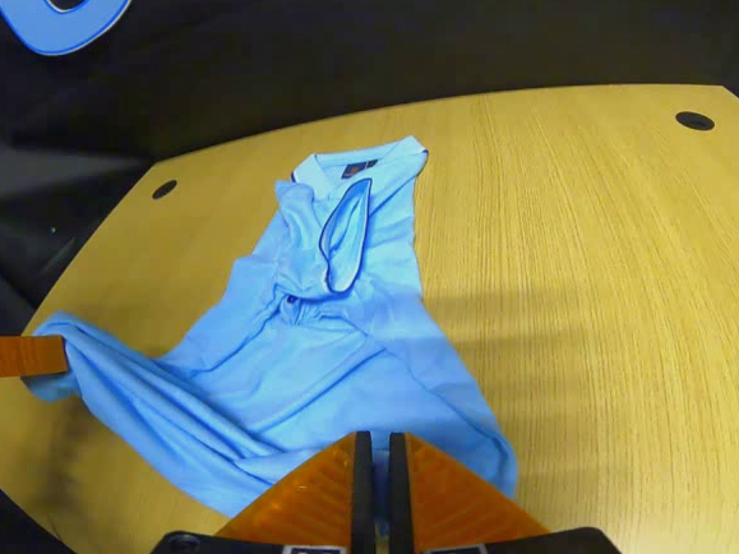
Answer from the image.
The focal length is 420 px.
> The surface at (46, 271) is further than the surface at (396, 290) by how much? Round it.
0.42 m.
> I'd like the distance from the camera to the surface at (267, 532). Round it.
0.08 m.
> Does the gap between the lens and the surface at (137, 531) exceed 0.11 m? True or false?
True.
